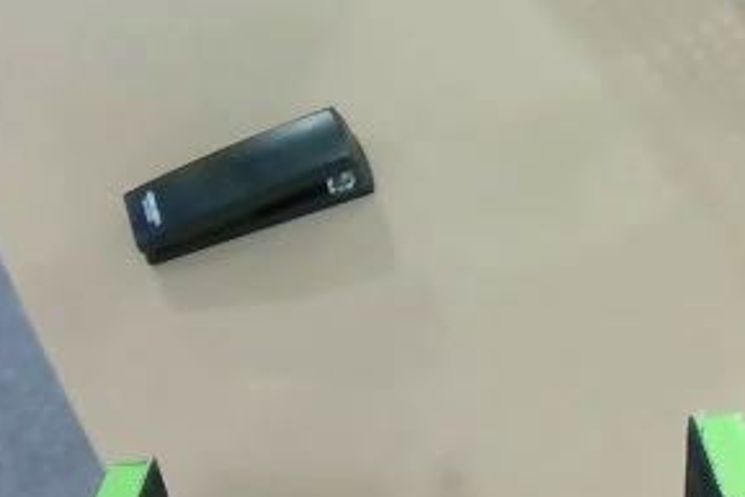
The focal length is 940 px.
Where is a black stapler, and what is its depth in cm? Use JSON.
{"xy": [305, 168], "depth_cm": 42.6}
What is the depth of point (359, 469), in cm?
43.1
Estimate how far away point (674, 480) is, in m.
0.421
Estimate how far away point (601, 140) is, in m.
0.475
